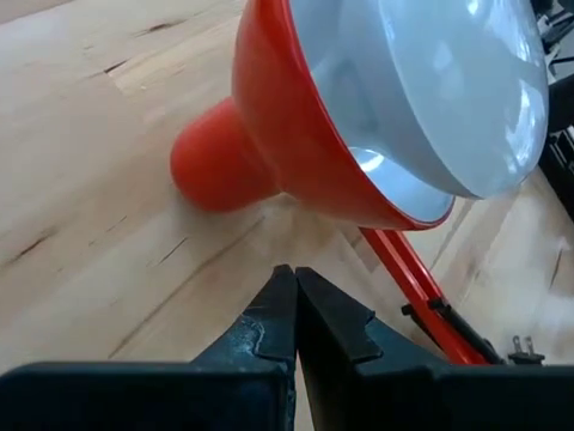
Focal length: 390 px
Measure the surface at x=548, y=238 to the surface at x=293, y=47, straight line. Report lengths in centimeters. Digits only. 48.3
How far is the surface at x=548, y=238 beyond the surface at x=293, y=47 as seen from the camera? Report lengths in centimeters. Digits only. 36.8
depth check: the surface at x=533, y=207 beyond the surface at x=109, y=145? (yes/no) yes
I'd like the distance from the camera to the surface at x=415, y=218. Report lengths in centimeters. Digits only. 13.1
